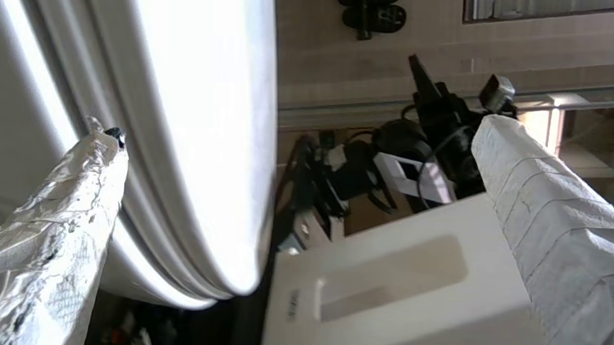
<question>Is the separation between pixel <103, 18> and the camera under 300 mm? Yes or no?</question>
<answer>yes</answer>
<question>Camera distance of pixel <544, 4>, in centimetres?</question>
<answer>160.7 cm</answer>
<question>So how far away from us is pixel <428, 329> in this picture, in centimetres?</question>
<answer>37.5 cm</answer>
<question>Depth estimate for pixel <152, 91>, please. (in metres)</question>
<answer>0.178 m</answer>
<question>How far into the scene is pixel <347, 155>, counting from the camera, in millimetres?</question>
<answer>737 mm</answer>
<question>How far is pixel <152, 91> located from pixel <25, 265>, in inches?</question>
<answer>4.5 in</answer>
